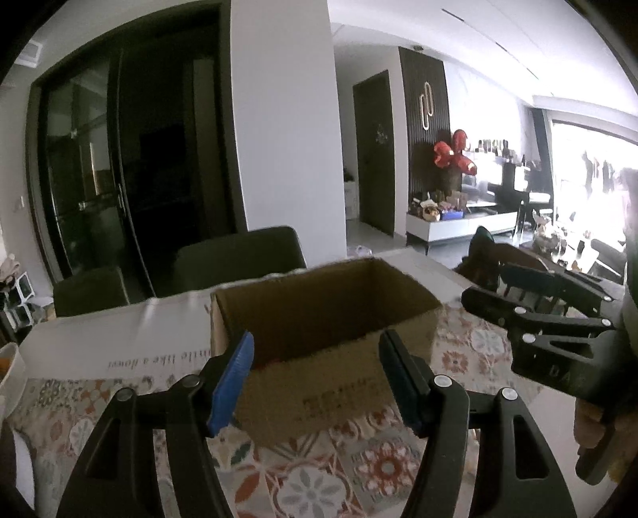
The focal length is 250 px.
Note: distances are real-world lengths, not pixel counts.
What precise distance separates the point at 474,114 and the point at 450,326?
3.32 meters

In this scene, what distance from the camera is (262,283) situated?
0.30m

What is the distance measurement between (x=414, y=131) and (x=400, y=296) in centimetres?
255.2

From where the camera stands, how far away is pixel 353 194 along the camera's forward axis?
3535 mm

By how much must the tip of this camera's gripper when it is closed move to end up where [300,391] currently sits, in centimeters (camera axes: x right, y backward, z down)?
(-1.4, -7.2, 7.4)

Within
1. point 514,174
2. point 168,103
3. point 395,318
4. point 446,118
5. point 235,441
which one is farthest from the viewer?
point 514,174

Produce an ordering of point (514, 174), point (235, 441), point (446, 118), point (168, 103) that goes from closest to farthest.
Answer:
point (235, 441) < point (168, 103) < point (446, 118) < point (514, 174)

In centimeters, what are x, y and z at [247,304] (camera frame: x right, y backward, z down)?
(-8.9, -30.9, 4.3)

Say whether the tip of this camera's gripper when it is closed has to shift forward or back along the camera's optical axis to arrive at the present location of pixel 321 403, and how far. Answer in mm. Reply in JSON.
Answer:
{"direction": "forward", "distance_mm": 93}

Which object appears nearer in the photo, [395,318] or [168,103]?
[395,318]

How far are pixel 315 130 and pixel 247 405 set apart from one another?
4.513ft

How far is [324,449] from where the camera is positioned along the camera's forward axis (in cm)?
23.7

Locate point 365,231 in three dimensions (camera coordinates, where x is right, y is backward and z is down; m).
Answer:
(0.665, -3.247, -0.535)

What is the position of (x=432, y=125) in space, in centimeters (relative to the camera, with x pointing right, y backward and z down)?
(128.1, -213.5, -160.6)

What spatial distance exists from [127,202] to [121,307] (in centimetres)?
95.8

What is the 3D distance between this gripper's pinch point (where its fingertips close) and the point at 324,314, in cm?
22.9

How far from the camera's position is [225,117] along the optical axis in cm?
103.1

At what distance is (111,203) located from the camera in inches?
42.43

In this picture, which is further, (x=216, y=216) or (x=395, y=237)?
(x=395, y=237)

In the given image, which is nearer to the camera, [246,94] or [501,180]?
[246,94]

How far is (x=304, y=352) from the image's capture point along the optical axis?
37.4cm

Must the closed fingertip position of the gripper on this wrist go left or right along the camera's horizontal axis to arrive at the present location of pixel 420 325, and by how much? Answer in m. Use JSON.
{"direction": "right", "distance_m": 0.103}

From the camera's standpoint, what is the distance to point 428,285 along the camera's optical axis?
0.55 m

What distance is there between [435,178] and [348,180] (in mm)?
1463

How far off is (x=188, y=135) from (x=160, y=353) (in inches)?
52.58

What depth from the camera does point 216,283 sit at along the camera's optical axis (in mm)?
634

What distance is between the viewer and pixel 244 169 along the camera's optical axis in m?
1.19
